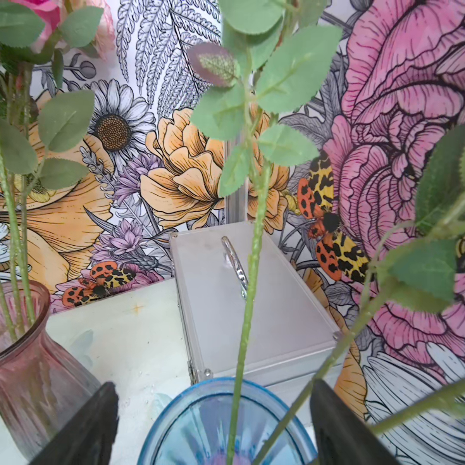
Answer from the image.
> Fingertips: closer than 41 centimeters to the maroon vase seen at <39, 384>?
[a] Yes [b] No
[a] Yes
